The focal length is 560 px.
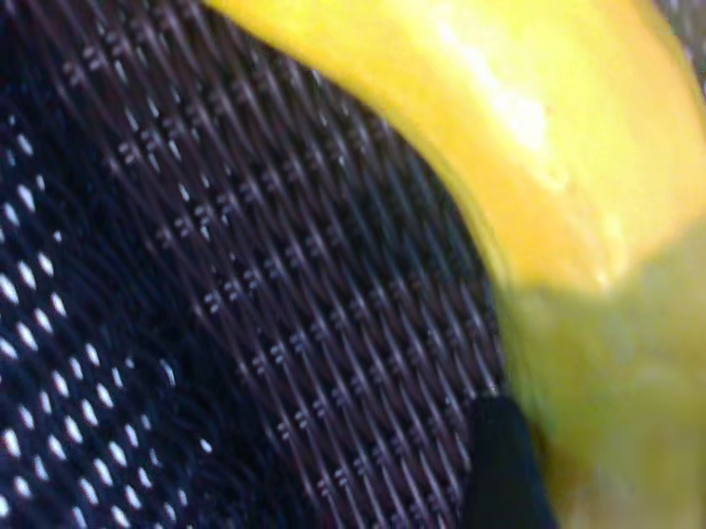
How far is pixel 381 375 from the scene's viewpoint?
0.208m
